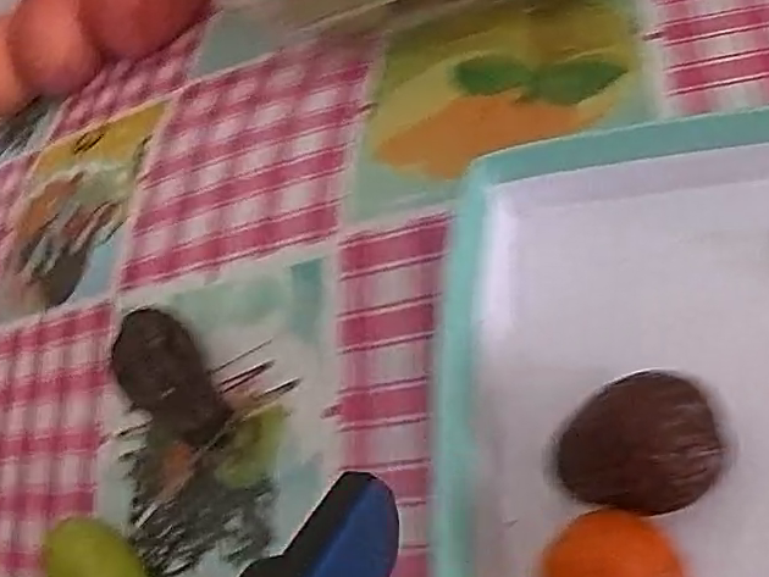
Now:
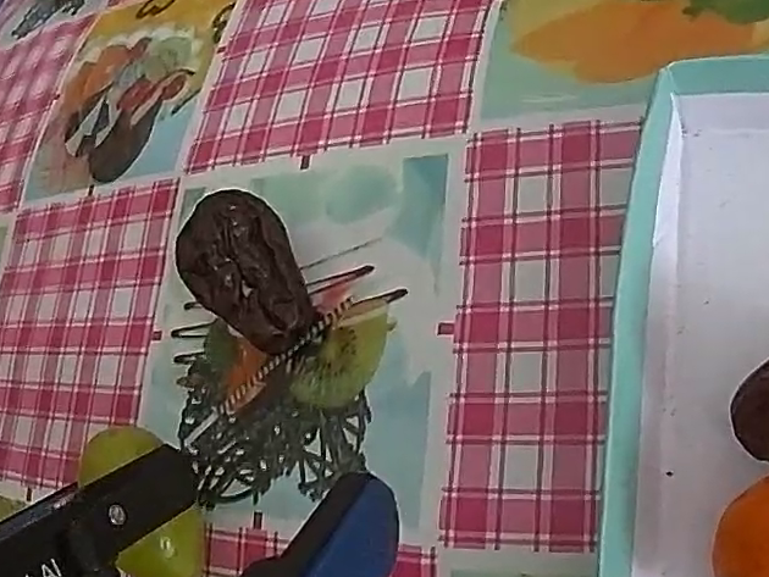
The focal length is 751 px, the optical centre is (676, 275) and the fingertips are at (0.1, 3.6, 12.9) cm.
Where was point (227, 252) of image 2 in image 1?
[150, 361]
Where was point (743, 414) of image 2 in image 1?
[566, 464]
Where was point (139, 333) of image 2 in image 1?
[92, 437]
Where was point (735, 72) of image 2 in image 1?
[542, 156]
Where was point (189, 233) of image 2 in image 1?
[118, 347]
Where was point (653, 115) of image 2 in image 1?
[465, 209]
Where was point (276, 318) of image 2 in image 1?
[196, 415]
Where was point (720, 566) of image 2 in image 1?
out of view
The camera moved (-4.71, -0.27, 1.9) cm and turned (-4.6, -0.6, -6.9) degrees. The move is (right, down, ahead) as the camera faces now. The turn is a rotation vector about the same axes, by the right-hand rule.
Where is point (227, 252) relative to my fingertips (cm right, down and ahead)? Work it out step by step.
In image 1: (150, 361)
Lens distortion: too large to triangulate
Depth ~ 19.3 cm
Right of the camera ~ -13.2 cm
Down from the camera ~ -0.7 cm
Offset = (right, down, depth) - fingertips = (-13.2, -0.7, 19.3) - (0.1, 3.6, 12.9) = (-13.3, -4.3, 6.4) cm
Would closing now pinch that exact spot? no
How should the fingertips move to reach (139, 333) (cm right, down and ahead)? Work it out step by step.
In image 1: (92, 437)
Lens distortion: too large to triangulate
Depth ~ 21.6 cm
Right of the camera ~ -19.0 cm
Down from the camera ~ 2.1 cm
Offset = (right, down, depth) - fingertips = (-19.0, 2.1, 21.6) - (0.1, 3.6, 12.9) = (-19.1, -1.5, 8.7) cm
Would closing now pinch that exact spot? no
